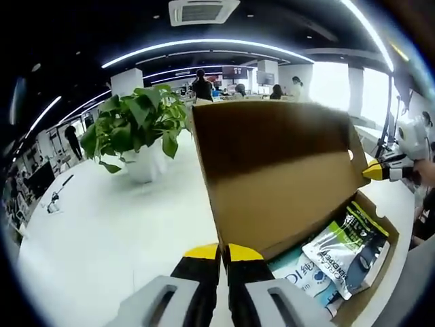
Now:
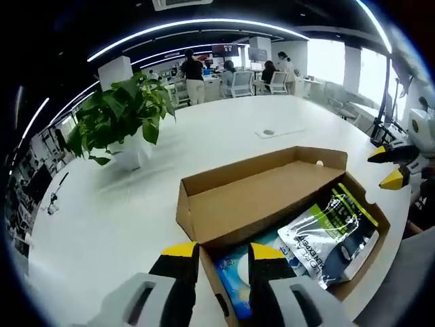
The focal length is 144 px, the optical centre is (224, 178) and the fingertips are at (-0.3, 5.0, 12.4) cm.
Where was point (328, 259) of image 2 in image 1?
[349, 270]
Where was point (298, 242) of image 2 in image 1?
[321, 257]
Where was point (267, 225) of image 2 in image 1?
[291, 244]
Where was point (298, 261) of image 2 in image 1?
[323, 274]
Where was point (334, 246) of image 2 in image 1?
[354, 257]
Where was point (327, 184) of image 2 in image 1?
[343, 204]
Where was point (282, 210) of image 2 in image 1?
[303, 230]
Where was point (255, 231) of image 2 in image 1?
[281, 251]
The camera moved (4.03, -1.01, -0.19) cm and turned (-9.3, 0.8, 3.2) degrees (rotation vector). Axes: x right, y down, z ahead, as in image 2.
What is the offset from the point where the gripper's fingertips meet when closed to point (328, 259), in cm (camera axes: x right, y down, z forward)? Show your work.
In image 1: (349, 270)
Lens distortion: too large to triangulate
Estimated depth ≈ 13.2 cm
Right of the camera ≈ 14.0 cm
Down from the camera ≈ 11.0 cm
From the fingertips = (right, down, depth) − fingertips = (14.0, 11.0, 13.2) − (-0.3, 5.0, 12.4) = (14.3, 6.0, 0.8) cm
Between the fingers? no
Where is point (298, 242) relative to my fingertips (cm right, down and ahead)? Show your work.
In image 1: (321, 257)
Lens distortion: too large to triangulate
Estimated depth ≈ 17.2 cm
Right of the camera ≈ 10.7 cm
Down from the camera ≈ 9.2 cm
From the fingertips = (right, down, depth) − fingertips = (10.7, 9.2, 17.2) − (-0.3, 5.0, 12.4) = (11.0, 4.2, 4.8) cm
Between the fingers? no
